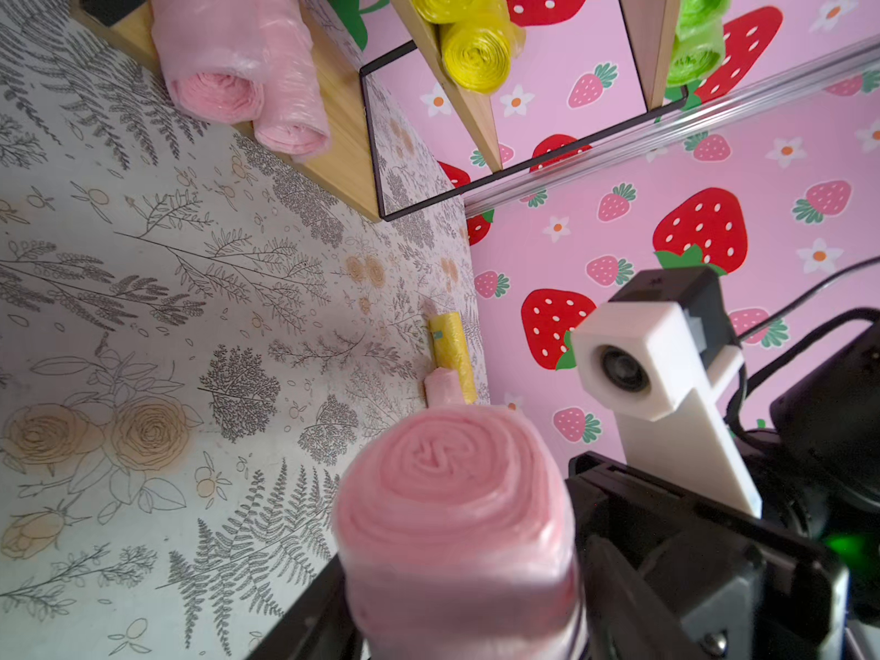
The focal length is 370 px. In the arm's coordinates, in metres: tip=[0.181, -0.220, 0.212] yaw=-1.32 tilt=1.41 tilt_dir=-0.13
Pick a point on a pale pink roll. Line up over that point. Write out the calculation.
Pale pink roll: at (292, 129)
Spot straight below the gripper: (49, 596)
Offset right in the image ≈ -0.041 m (as if seen from straight overhead; perspective puts the point's pixel right of the landing spot)
Offset up in the image ≈ 0.289 m
Image right, in the arm's axes = (cos(yaw), sin(yaw)) = (cos(-1.32), sin(-1.32)) = (0.248, -0.969)
Image up, in the arm's axes = (-sin(yaw), cos(yaw)) = (0.969, 0.248)
Move = offset right · image right + offset up · image up = -0.041 · (0.248, -0.969) + 0.289 · (0.969, 0.248) = (0.270, 0.111) m
New position = tip + move = (0.181, -0.220) + (0.270, 0.111) = (0.451, -0.109) m
Distance to move = √(0.270² + 0.111²) = 0.292 m
Lined up before the move (within 0.02 m)? 0.292 ≥ 0.02, so no
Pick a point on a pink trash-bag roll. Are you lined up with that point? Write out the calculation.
Pink trash-bag roll: at (453, 510)
Spot straight below the gripper: (49, 596)
Offset right in the image ≈ -0.032 m (as if seen from straight overhead; perspective puts the point's pixel right of the landing spot)
Offset up in the image ≈ 0.001 m
Image right, in the arm's axes = (cos(yaw), sin(yaw)) = (cos(-1.32), sin(-1.32)) = (0.248, -0.969)
Image up, in the arm's axes = (-sin(yaw), cos(yaw)) = (0.969, 0.248)
Move = offset right · image right + offset up · image up = -0.032 · (0.248, -0.969) + 0.001 · (0.969, 0.248) = (-0.007, 0.031) m
New position = tip + move = (0.181, -0.220) + (-0.007, 0.031) = (0.174, -0.189) m
Distance to move = √((-0.007)² + 0.031²) = 0.032 m
Lined up (within 0.02 m)? 0.032 ≥ 0.02, so no
